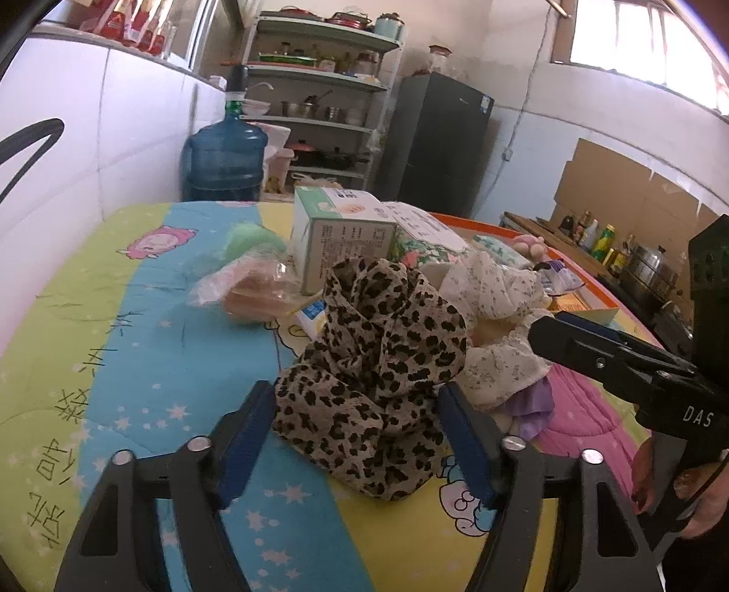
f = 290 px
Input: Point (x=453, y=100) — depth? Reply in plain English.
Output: 1581 mm.
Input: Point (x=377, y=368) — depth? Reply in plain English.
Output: 117 mm.
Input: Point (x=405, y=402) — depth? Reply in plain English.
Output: 112 mm.
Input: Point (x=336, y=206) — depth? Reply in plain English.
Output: 212 mm.
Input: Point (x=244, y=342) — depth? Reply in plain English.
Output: 168 mm.
